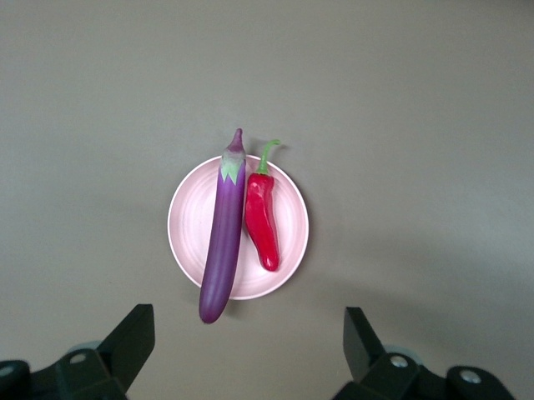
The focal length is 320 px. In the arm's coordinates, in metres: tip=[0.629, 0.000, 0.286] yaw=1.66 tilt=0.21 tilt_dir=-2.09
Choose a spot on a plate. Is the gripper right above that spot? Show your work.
Plate: pixel (191, 226)
Spot straight below the gripper: (297, 256)
Offset right in the picture ≈ -0.154 m
Offset up in the picture ≈ 0.042 m
Picture right, in the arm's axes = (cos(yaw), sin(yaw)) = (cos(1.66), sin(1.66)) = (-0.089, 0.996)
Picture up, in the arm's axes = (-sin(yaw), cos(yaw)) = (-0.996, -0.089)
Move = offset right * picture right + offset up * picture up = -0.154 * (-0.089, 0.996) + 0.042 * (-0.996, -0.089) = (-0.028, -0.157) m
New position = tip + move = (0.629, 0.000) + (-0.028, -0.157) = (0.601, -0.157) m
Length of the move = sqrt((-0.028)^2 + (-0.157)^2) = 0.159 m
Lined up (within 0.02 m)? 0.159 >= 0.02, so no
